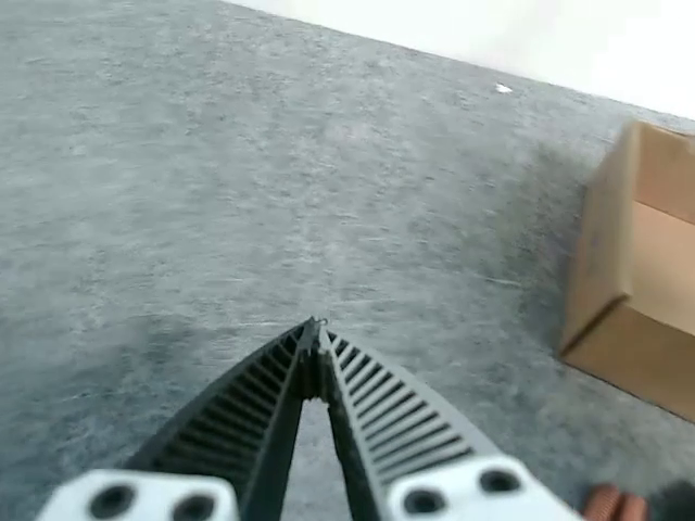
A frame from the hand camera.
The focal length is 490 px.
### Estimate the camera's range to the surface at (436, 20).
About 40 cm.

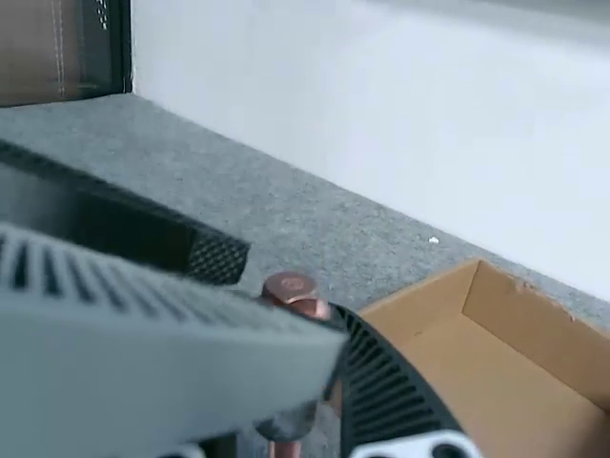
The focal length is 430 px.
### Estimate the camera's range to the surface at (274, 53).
About 54 cm.

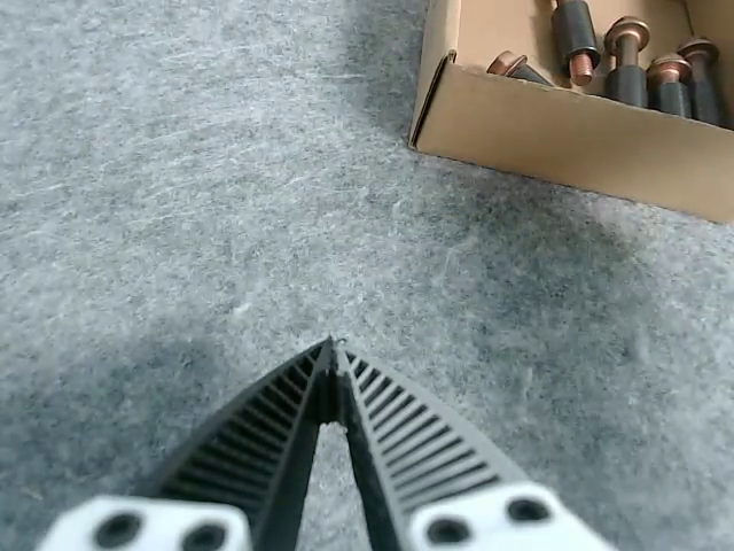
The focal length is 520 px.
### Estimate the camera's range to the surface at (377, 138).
About 22 cm.

